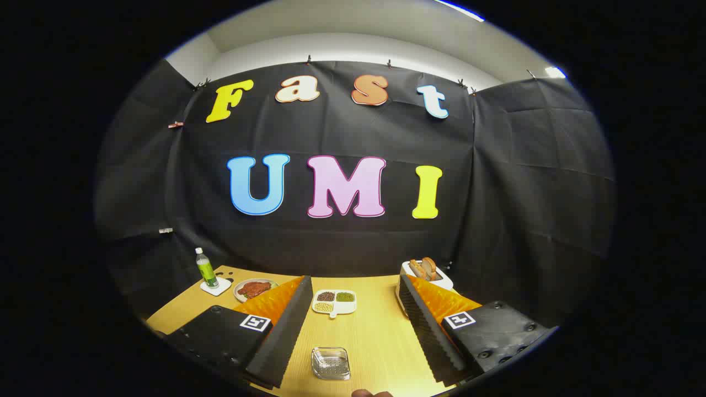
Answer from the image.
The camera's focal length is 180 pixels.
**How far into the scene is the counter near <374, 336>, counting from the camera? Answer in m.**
0.375 m.

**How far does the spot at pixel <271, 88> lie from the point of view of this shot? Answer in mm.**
575 mm.

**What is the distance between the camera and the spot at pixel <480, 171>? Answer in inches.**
28.6 in.

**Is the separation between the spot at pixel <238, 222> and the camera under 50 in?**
Yes.

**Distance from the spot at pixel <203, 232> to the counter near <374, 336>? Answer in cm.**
97.4 cm.

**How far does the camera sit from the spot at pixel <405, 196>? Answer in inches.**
29.5 in.

